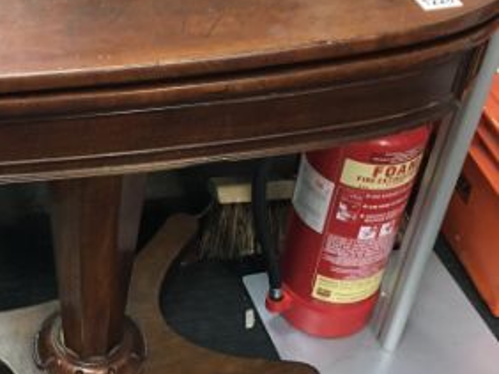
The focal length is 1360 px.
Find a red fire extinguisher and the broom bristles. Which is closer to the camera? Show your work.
Red fire extinguisher: pixel (344, 231), depth ≈ 227.7 cm
Broom bristles: pixel (239, 231), depth ≈ 258.0 cm
Compare the depths: 227.7 < 258.0
Closer to the camera: red fire extinguisher
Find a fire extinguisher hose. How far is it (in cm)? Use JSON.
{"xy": [264, 225], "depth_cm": 238.1}
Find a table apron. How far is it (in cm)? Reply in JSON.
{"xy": [85, 133], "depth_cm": 170.4}
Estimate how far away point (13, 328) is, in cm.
234.3
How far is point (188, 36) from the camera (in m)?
1.688
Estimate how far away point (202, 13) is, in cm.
172.4
